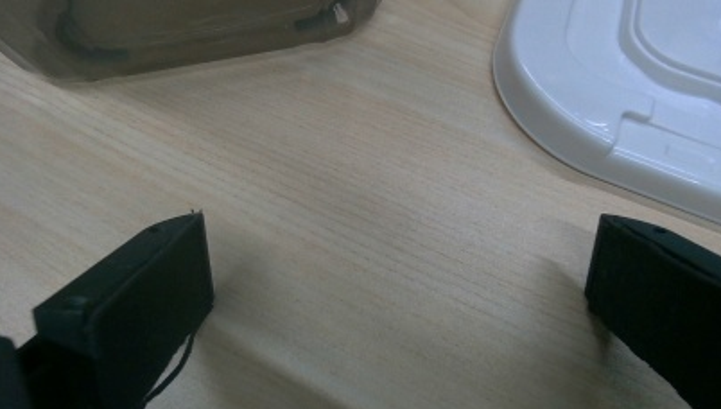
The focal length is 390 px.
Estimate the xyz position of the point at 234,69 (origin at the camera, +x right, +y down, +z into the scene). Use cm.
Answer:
(-4.4, -4.7, 13.4)

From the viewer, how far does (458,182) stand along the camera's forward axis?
115mm

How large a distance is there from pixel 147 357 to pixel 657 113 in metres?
0.138

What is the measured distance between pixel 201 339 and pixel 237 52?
0.095 meters

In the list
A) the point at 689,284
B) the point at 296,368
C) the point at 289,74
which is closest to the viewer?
the point at 689,284

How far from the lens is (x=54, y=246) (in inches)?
4.12

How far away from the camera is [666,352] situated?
69 mm

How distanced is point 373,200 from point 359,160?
0.046 feet

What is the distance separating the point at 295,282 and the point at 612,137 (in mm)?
95

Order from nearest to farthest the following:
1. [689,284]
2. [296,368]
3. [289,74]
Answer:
[689,284], [296,368], [289,74]

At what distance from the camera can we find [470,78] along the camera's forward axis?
0.133 m

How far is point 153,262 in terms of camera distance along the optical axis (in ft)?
0.208

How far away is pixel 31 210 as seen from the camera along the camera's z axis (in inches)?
4.30

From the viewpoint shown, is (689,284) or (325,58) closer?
(689,284)

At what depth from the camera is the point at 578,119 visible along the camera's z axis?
108 mm

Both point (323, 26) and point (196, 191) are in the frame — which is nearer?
point (196, 191)

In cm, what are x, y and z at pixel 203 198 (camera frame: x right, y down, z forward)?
(-4.5, -0.2, 11.2)

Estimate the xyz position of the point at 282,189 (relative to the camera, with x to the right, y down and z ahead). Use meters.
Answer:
(-0.023, -0.004, 0.113)

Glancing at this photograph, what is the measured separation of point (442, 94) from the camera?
0.130 m

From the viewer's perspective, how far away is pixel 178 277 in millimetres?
70

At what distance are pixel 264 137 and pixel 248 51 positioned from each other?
0.037m

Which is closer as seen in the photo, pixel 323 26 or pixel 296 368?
pixel 296 368

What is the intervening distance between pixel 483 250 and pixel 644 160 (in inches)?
1.98
